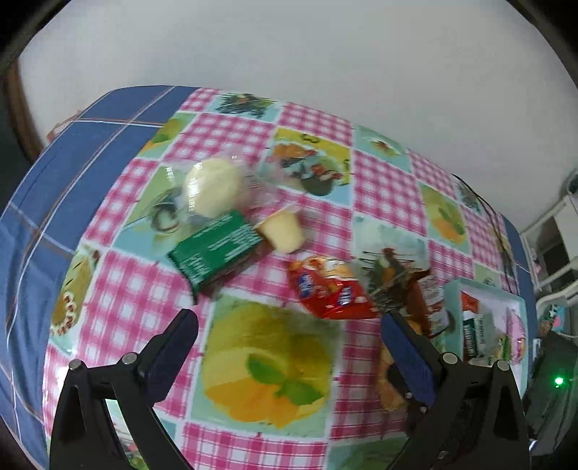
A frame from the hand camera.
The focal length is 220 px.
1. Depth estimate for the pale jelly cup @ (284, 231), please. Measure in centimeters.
Approx. 19.3 cm
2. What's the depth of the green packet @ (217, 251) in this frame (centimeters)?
Approx. 17.3 cm
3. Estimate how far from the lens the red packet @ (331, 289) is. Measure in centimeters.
Approx. 15.9 cm
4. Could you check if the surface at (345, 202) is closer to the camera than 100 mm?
No
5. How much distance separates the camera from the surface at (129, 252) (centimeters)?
Approx. 17.7 cm
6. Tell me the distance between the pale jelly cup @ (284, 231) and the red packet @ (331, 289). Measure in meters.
Approx. 0.066 m
